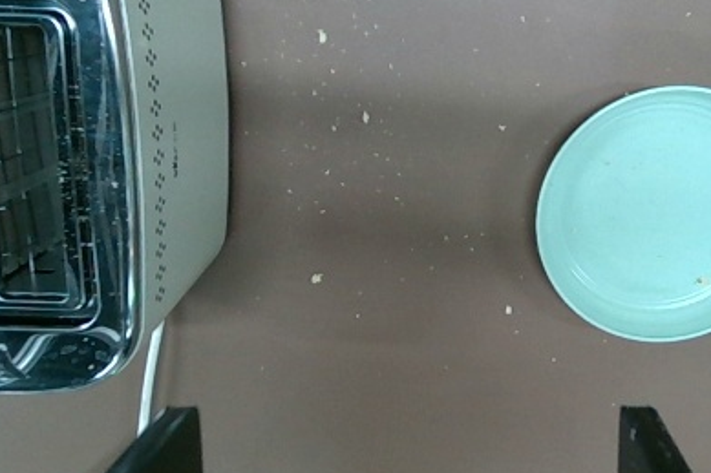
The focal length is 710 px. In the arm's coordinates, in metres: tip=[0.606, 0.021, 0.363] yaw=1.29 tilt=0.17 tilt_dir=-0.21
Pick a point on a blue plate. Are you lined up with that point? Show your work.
Blue plate: pixel (668, 209)
Going straight down, the gripper lands at: (437, 111)
Error right in the picture ≈ 0.173 m
Error up in the picture ≈ -0.078 m
Picture right, in the arm's axes = (cos(yaw), sin(yaw)) = (cos(1.29), sin(1.29)) = (0.277, 0.961)
Picture up, in the arm's axes = (-sin(yaw), cos(yaw)) = (-0.961, 0.277)
Move = error right · picture right + error up · picture up = 0.173 · (0.277, 0.961) + (-0.078) · (-0.961, 0.277) = (0.123, 0.145) m
Target = tip + move = (0.606, 0.021) + (0.123, 0.145) = (0.729, 0.166) m
Distance to move = √(0.123² + 0.145²) = 0.190 m
Lined up (within 0.02 m)? 0.190 ≥ 0.02, so no
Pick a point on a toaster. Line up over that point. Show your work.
Toaster: pixel (72, 26)
Going straight down, the gripper lands at: (437, 111)
Error right in the picture ≈ -0.162 m
Error up in the picture ≈ 0.080 m
Picture right, in the arm's axes = (cos(yaw), sin(yaw)) = (cos(1.29), sin(1.29)) = (0.277, 0.961)
Picture up, in the arm's axes = (-sin(yaw), cos(yaw)) = (-0.961, 0.277)
Move = error right · picture right + error up · picture up = -0.162 · (0.277, 0.961) + 0.080 · (-0.961, 0.277) = (-0.122, -0.134) m
Target = tip + move = (0.606, 0.021) + (-0.122, -0.134) = (0.484, -0.113) m
Distance to move = √((-0.122)² + (-0.134)²) = 0.181 m
Lined up already (within 0.02 m)? 0.181 ≥ 0.02, so no
